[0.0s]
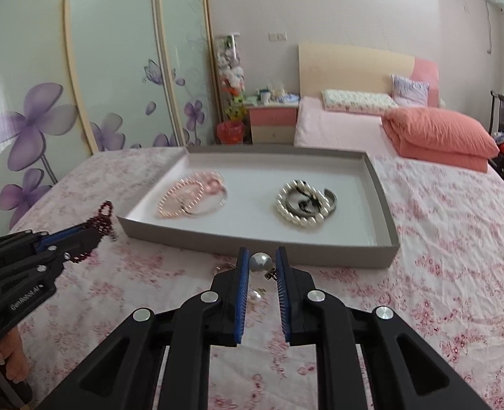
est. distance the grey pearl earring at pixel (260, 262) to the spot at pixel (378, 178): 226 millimeters.
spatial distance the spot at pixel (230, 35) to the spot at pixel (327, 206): 2160 millimeters.
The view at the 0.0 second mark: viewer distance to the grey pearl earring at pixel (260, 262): 120 millimeters.
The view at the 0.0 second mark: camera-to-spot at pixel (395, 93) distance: 1591 millimeters.
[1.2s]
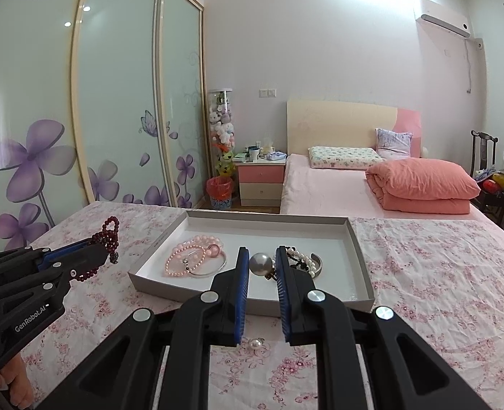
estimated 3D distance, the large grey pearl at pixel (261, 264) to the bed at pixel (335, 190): 1390 millimeters.
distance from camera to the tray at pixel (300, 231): 414 millimeters.
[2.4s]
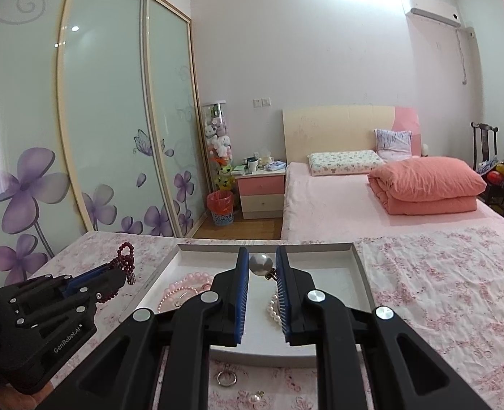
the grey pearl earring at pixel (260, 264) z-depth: 121 millimeters.
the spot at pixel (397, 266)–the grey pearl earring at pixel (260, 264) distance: 311 millimeters.
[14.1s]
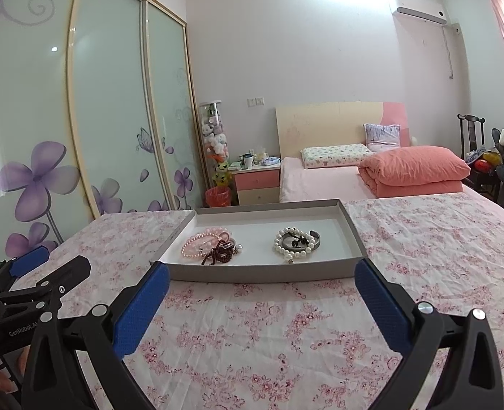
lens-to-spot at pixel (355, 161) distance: 1777 millimeters.
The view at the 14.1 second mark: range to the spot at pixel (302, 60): 1961 millimeters.
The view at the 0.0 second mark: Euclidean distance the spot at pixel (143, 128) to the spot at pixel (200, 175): 1203 millimeters.
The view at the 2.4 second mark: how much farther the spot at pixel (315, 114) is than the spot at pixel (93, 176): 1010 millimeters.
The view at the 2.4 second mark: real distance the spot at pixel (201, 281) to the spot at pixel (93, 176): 1045 millimeters.
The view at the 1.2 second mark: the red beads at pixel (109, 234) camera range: 155 millimeters.
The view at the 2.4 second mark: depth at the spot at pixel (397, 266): 307 millimeters.
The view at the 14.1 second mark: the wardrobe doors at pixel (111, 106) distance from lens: 1107 millimeters.
